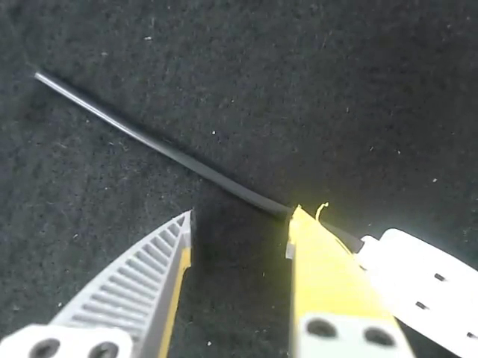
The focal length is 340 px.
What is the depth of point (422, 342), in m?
0.139
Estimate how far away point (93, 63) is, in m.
0.131
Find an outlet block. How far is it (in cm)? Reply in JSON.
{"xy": [418, 276], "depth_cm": 13.1}
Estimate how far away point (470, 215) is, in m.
0.140
